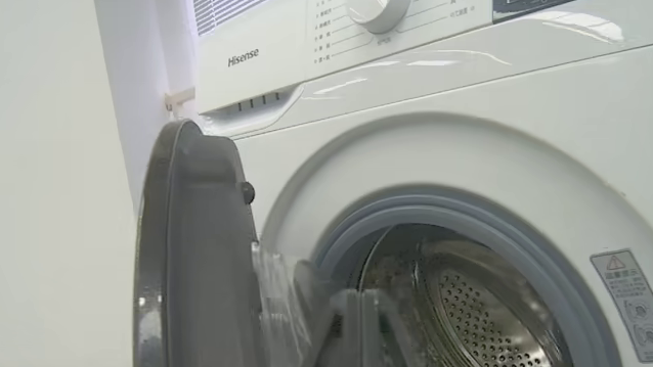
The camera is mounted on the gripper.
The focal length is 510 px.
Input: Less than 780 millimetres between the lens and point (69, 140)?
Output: No.
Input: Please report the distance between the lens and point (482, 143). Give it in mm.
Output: 391 millimetres.
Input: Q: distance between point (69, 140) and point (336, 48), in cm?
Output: 126.5 centimetres.
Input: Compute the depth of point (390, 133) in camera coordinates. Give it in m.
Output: 0.454 metres.
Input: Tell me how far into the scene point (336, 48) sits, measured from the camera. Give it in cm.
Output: 48.0 centimetres.
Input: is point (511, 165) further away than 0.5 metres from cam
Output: No.
